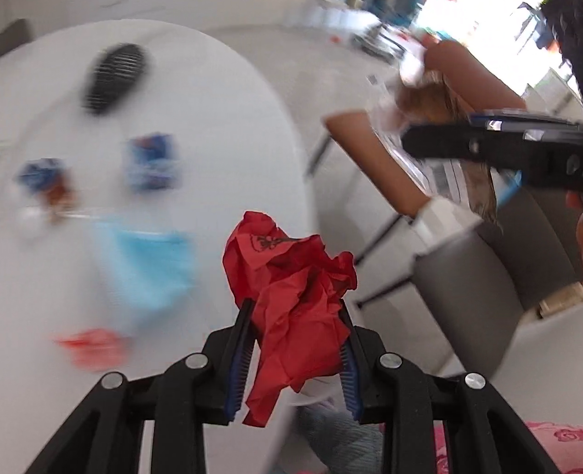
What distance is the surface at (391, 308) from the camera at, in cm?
roughly 113.5 cm
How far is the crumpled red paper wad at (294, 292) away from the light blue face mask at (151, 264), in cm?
roughly 15.9 cm
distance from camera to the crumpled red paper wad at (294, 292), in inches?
roughly 3.8 in
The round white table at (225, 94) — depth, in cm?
roughly 38.6 cm
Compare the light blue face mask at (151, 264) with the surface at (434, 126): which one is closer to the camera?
the surface at (434, 126)
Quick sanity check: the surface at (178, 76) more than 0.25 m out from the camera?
yep
